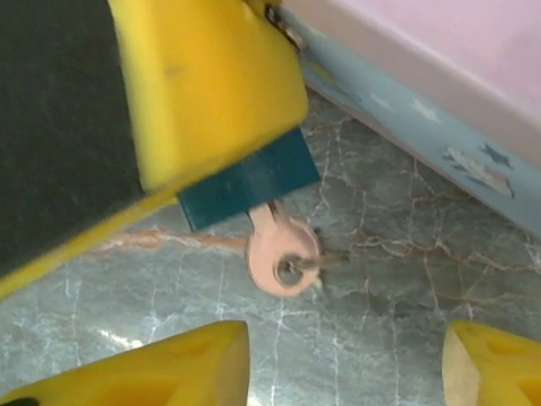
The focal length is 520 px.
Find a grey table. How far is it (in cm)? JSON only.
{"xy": [446, 301], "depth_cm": 14.1}
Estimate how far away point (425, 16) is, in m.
0.062
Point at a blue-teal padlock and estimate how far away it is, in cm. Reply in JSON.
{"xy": [248, 185], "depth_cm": 8.7}
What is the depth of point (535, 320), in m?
0.136
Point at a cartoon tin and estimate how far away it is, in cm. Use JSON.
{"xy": [512, 63], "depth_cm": 5.9}
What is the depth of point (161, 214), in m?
0.158
